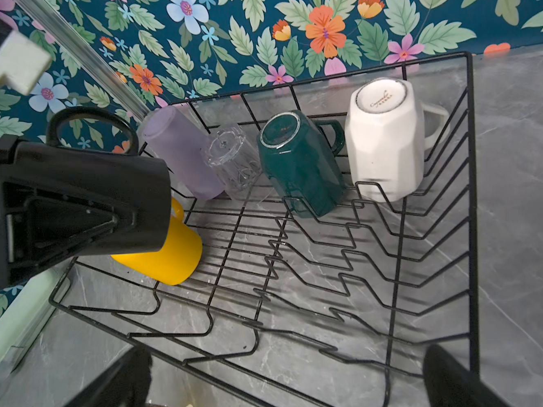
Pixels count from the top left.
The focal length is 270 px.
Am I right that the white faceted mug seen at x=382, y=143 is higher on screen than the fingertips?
yes
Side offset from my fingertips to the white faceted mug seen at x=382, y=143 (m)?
right by 0.096 meters
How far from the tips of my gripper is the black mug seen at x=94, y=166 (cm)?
18.6 centimeters
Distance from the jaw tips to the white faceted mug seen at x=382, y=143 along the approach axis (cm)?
19.1 centimeters
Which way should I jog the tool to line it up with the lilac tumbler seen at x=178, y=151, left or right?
left
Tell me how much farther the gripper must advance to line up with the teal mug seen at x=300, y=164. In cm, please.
21.0 centimeters
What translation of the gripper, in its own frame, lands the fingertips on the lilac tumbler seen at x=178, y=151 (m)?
left by 0.144 meters; down by 0.028 meters; forward by 0.316 meters
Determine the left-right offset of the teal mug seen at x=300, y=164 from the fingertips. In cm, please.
right by 2.2 centimeters
